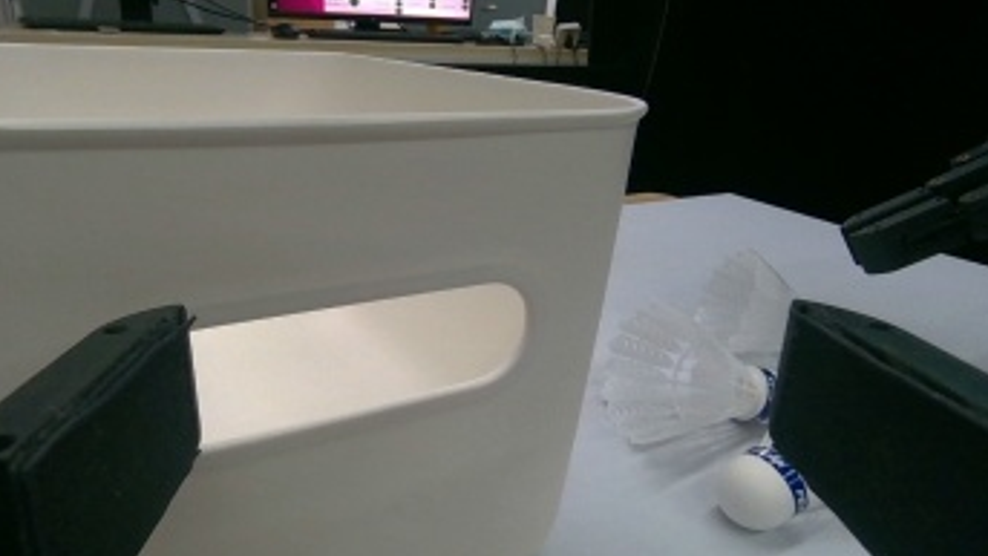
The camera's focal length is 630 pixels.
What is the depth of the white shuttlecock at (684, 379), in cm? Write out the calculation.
Real size ≈ 5.7 cm
Opposite edges: (667, 306), (695, 426)
Size in the image = √((695 − 667)² + (426 − 306)²) = 123 px
Depth = focal length × real size ÷ size in the image = 630 × 5.7 ÷ 123 = 29.2 cm
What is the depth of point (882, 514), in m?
0.075
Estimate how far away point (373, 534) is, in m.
0.158
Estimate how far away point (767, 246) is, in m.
0.542
